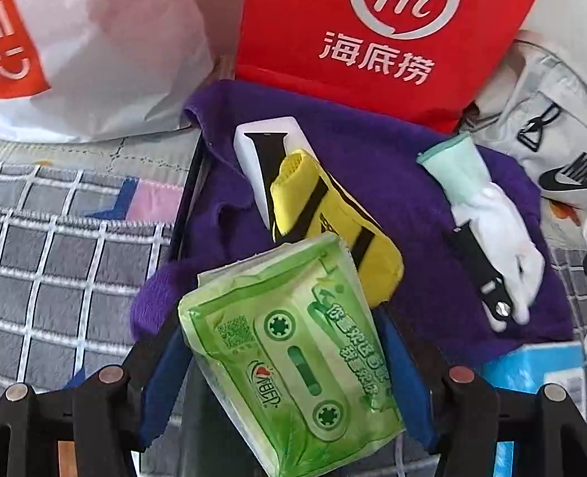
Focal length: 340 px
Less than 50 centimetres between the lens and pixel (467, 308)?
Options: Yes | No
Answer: Yes
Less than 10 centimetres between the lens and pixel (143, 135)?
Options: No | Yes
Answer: No
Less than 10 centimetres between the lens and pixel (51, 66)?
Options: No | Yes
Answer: No
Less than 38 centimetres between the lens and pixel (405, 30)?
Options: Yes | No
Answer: Yes
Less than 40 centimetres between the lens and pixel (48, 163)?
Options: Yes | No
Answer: Yes
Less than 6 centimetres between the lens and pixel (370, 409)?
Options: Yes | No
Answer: No
